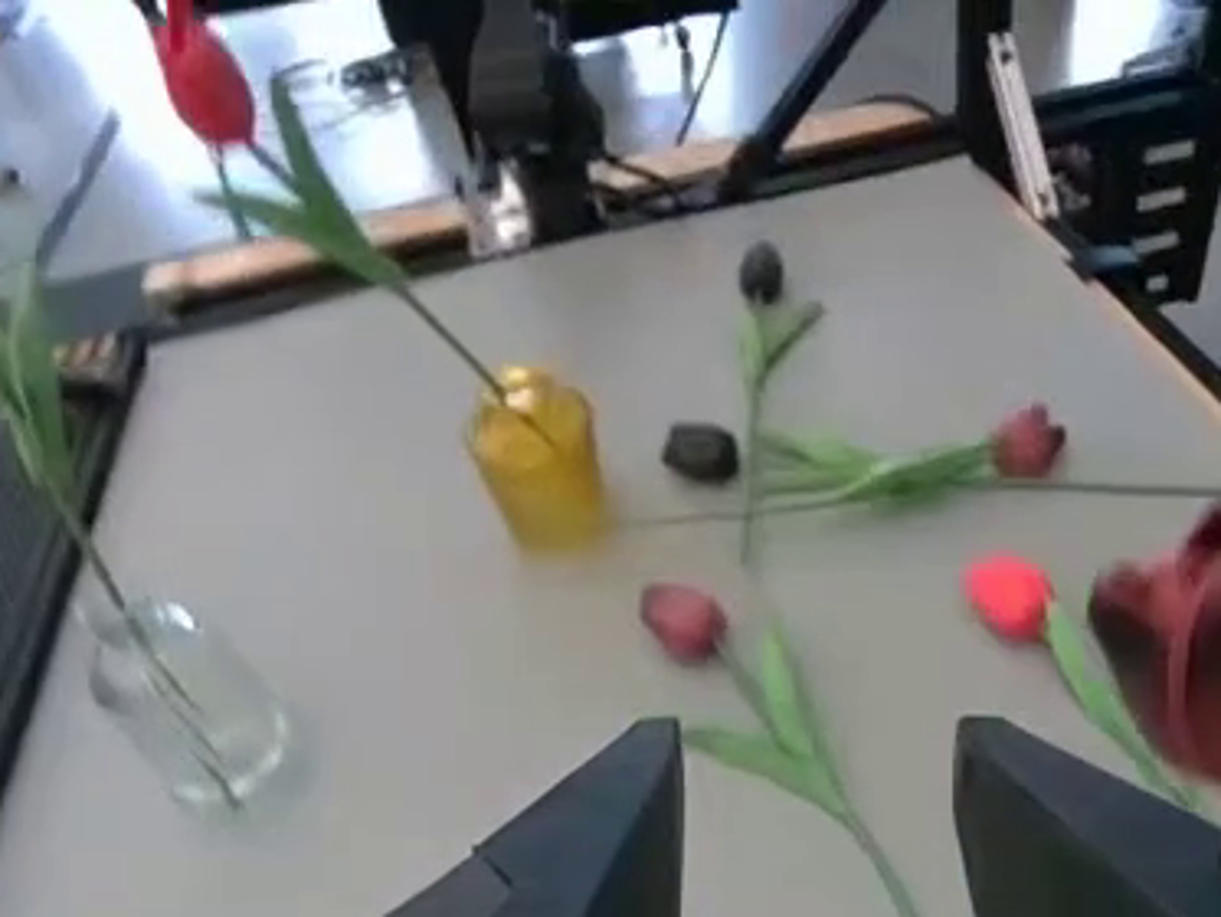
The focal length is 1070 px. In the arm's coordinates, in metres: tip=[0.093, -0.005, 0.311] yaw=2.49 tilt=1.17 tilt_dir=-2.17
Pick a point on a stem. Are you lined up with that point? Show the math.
Stem: pixel (859, 830)
Going straight down, the gripper lands: below the picture
Error right in the picture ~ 0.012 m
Error up in the picture ~ 0.203 m
Picture right, in the arm's axes = (cos(yaw), sin(yaw)) = (cos(2.49), sin(2.49)) = (-0.795, 0.606)
Picture up, in the arm's axes = (-sin(yaw), cos(yaw)) = (-0.606, -0.795)
Move = error right * picture right + error up * picture up = 0.012 * (-0.795, 0.606) + 0.203 * (-0.606, -0.795) = (-0.133, -0.154) m
Target = tip + move = (0.093, -0.005) + (-0.133, -0.154) = (-0.040, -0.159) m
Distance to move = sqrt((-0.133)**2 + (-0.154)**2) = 0.203 m
Lined up (within 0.02 m)? 0.203 >= 0.02, so no
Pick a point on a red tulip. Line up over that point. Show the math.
Red tulip: pixel (685, 617)
Going straight down, the gripper lands: below the picture
Error right in the picture ~ -0.064 m
Error up in the picture ~ 0.317 m
Picture right, in the arm's axes = (cos(yaw), sin(yaw)) = (cos(2.49), sin(2.49)) = (-0.795, 0.606)
Picture up, in the arm's axes = (-sin(yaw), cos(yaw)) = (-0.606, -0.795)
Move = error right * picture right + error up * picture up = -0.064 * (-0.795, 0.606) + 0.317 * (-0.606, -0.795) = (-0.141, -0.291) m
Target = tip + move = (0.093, -0.005) + (-0.141, -0.291) = (-0.048, -0.296) m
Distance to move = sqrt((-0.141)**2 + (-0.291)**2) = 0.323 m
Already lined up (within 0.02 m)? 0.323 >= 0.02, so no
